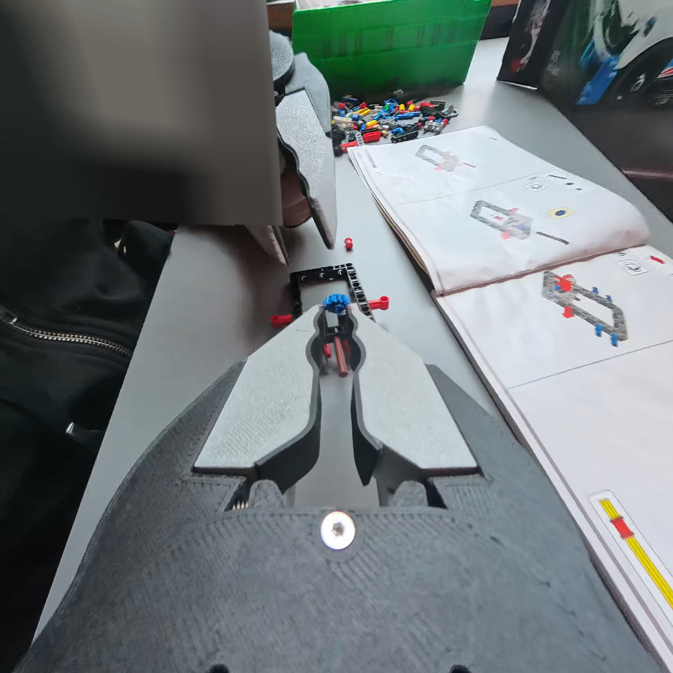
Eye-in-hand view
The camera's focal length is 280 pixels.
How far back from the open instruction booklet at (510, 218) is the green bin at (386, 47) along the optical axis, in mm?
Answer:
156
How far away does the surface at (563, 147) sit from the point where this was shot, in mm?
Answer:
339
Estimate depth: the small blue gear at (335, 303). Give it in mm.
Answer:
145
How far off is the surface at (351, 505) from whoever took this picture, in mm?
Answer:
154
